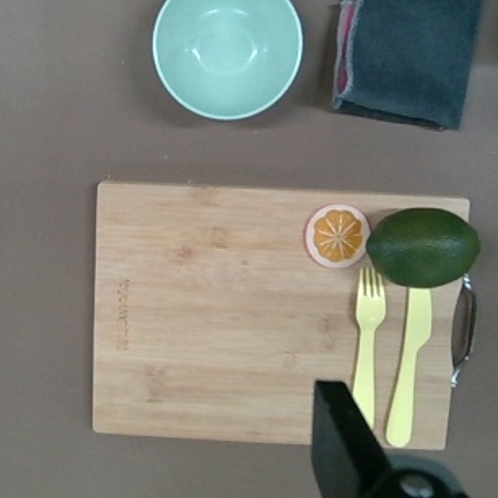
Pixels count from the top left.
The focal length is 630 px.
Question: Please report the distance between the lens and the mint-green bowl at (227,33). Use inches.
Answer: 21.5

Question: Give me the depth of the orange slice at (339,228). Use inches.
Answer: 21.9

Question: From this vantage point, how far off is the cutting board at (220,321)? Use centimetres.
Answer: 57.4

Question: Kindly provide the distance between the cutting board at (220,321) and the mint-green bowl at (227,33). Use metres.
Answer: 0.258

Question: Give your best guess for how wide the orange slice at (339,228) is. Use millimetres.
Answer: 54

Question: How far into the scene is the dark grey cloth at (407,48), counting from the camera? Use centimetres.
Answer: 53.4

